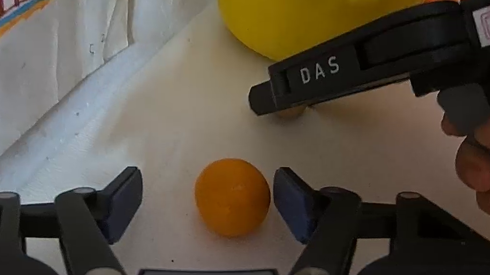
**In the image, does the small round orange fruit seen at (232,193) appear up or down from the yellow bowl seen at (279,7)?**
down

**To reach where the yellow bowl seen at (279,7) sits, must the small round orange fruit seen at (232,193) move closer to the camera or farther from the camera?**
farther

**Is the small round orange fruit seen at (232,193) too wide for the jaws at an opening of 15 millimetres? Return a boolean.**
true

